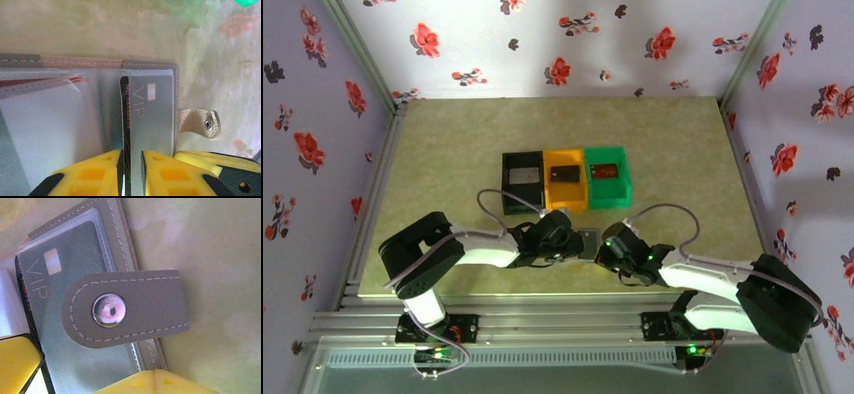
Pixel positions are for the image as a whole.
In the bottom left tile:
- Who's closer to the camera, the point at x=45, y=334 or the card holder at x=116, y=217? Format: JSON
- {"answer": "card holder at x=116, y=217"}
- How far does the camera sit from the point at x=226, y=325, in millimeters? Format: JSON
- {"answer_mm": 77}
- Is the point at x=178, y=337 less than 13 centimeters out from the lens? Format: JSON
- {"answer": true}
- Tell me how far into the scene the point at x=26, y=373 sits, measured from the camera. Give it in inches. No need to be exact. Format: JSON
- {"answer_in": 4}
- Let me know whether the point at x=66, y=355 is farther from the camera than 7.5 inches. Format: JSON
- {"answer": false}
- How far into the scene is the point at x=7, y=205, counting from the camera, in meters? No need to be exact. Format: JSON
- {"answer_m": 0.14}
